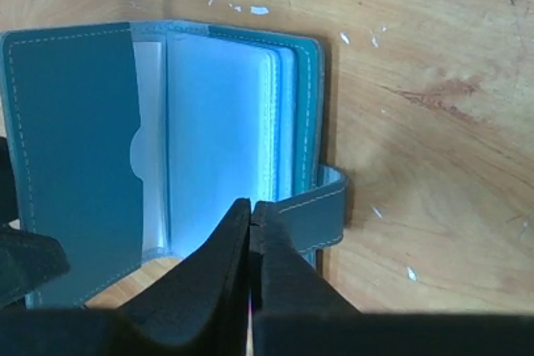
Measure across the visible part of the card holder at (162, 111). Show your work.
True span ~ 9.9 cm
Edge pixels: (14, 172), (320, 131)
Apparent span = sqrt((320 - 14)**2 + (172 - 131)**2) = 309 px
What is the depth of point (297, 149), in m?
0.183
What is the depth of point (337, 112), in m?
0.180
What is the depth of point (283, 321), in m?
0.033
